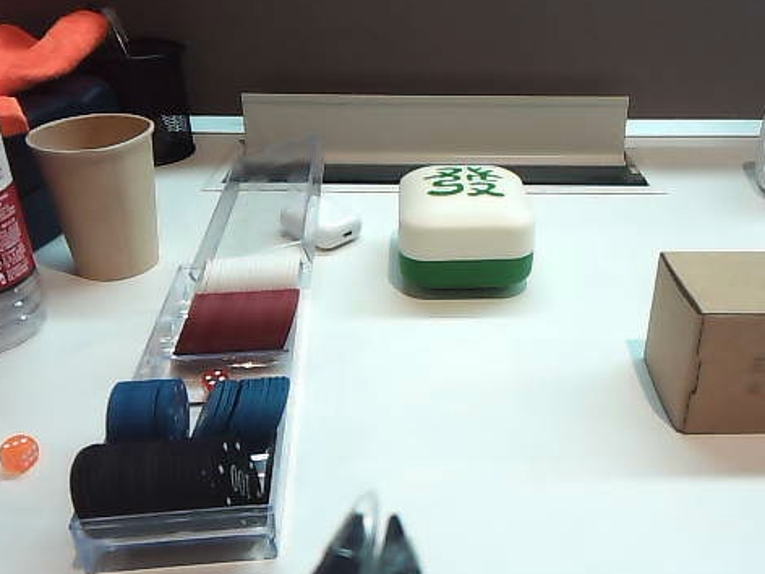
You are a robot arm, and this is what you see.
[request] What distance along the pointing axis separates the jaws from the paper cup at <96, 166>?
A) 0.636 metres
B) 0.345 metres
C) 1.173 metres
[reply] B) 0.345 metres
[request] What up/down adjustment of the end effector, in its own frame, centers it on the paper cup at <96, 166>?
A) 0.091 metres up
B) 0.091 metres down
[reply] B) 0.091 metres down
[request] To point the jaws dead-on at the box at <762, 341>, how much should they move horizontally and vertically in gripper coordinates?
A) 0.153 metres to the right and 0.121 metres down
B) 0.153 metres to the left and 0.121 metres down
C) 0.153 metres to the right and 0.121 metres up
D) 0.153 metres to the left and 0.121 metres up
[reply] A) 0.153 metres to the right and 0.121 metres down
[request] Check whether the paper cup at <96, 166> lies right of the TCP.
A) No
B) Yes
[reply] A) No
